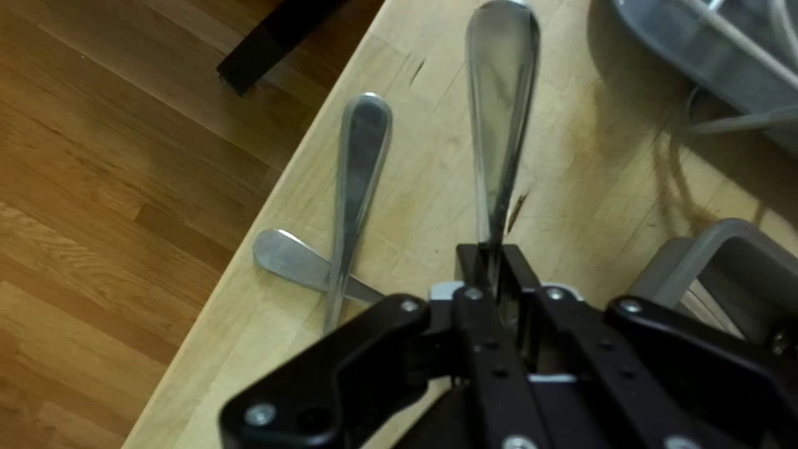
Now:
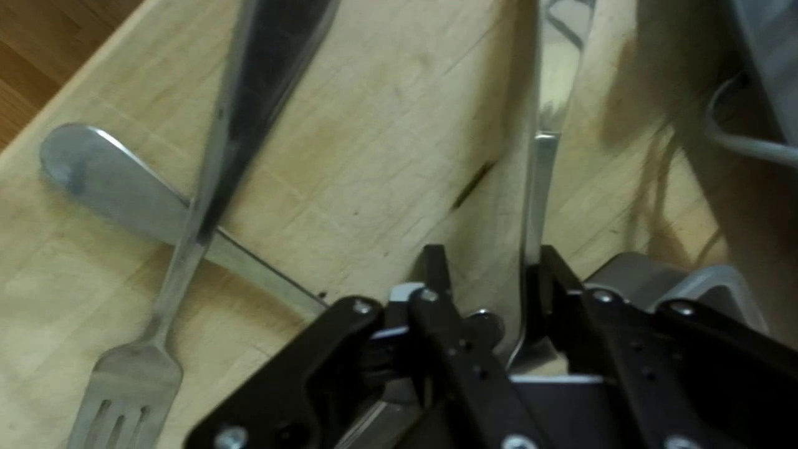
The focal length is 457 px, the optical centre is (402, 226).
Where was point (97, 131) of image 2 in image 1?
[279, 230]
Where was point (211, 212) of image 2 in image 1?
[342, 266]
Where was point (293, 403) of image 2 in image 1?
on the gripper
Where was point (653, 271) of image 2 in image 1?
[685, 244]
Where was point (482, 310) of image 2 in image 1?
hidden
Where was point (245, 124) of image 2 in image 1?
[355, 208]
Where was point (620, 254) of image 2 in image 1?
[666, 242]
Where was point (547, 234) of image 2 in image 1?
[590, 239]
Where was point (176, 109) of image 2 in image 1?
[316, 209]
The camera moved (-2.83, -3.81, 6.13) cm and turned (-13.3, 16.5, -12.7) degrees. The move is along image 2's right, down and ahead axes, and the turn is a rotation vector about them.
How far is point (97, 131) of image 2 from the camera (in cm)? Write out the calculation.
Same point in image 1: (279, 230)
Lens distortion: small
With the camera's turn undone = (279, 230) rotated by (13.3, -16.5, 12.7) degrees = (130, 67)
Shift in y = 67 − 131 = -64 px
Pixels from centre = 67 − 226 = -159 px
Depth = (focal length × move down − pixels from centre × move ahead) ÷ shift = (457 × (-3.81) − (-159) × 6.13) ÷ (-64) = (-1741.17 − (-974.67)) ÷ (-64) = -766.5 ÷ (-64) = 12.0 cm
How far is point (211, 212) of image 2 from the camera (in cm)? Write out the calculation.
Same point in image 1: (342, 266)
Lens distortion: small
With the camera's turn undone = (342, 266) rotated by (13.3, -16.5, 12.7) degrees = (202, 127)
Shift in y = 127 − 212 = -85 px
Pixels from centre = 127 − 226 = -99 px
Depth = (focal length × move down − pixels from centre × move ahead) ÷ shift = (457 × (-3.81) − (-99) × 6.13) ÷ (-85) = (-1741.17 − (-606.87)) ÷ (-85) = -1134.3 ÷ (-85) = 13.3 cm
